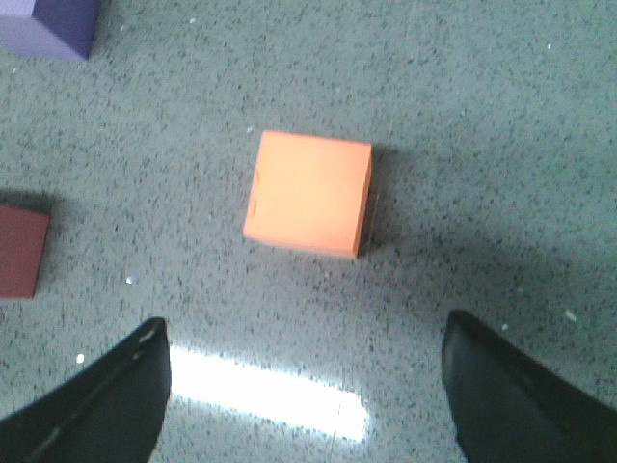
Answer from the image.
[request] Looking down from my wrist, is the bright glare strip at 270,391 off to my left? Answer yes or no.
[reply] Yes.
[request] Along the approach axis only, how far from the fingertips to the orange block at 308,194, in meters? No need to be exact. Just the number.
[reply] 0.14
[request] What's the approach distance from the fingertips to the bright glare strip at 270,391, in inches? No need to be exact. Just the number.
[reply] 6
